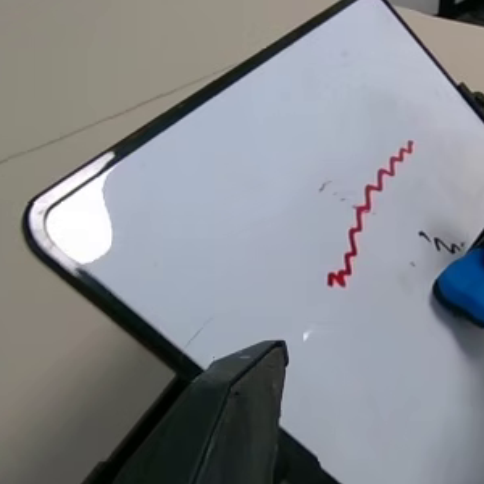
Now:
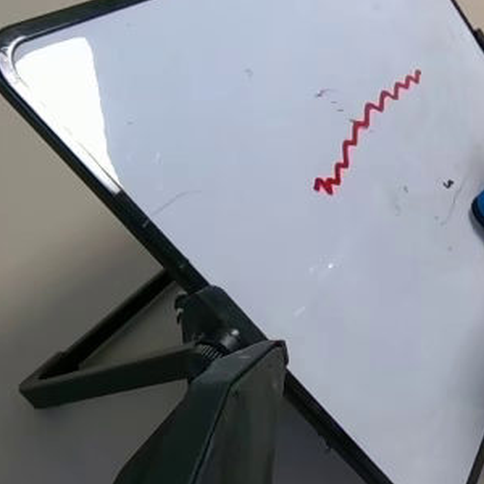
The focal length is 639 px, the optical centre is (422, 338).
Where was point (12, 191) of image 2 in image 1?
[32, 294]
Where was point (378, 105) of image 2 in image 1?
[377, 185]
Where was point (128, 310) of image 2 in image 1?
[158, 406]
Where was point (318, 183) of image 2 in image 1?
[331, 277]
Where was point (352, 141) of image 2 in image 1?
[357, 227]
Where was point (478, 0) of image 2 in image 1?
[453, 34]
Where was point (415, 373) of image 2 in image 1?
[442, 447]
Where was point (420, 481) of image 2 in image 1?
out of view
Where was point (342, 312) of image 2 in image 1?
[368, 401]
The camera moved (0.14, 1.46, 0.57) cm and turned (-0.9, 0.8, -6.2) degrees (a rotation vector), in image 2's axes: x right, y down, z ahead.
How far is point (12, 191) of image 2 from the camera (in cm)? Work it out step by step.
In image 1: (32, 294)
Lens distortion: too large to triangulate
Estimated depth ≈ 19.5 cm
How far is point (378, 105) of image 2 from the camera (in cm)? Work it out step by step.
In image 1: (377, 185)
Lens distortion: small
Corrected for the turn = (377, 185) rotated by (0.9, -0.8, 6.2) degrees = (385, 170)
Parallax in y = 170 - 105 = 65 px
Pixels from centre = 170 - 338 = -168 px
Depth = (focal length × move down - pixels from centre × move ahead) / parallax = (639 × 1.46 - (-168) × 0.57) / 65 = (932.94 - (-95.76)) / 65 = 1028.7 / 65 = 15.8 cm
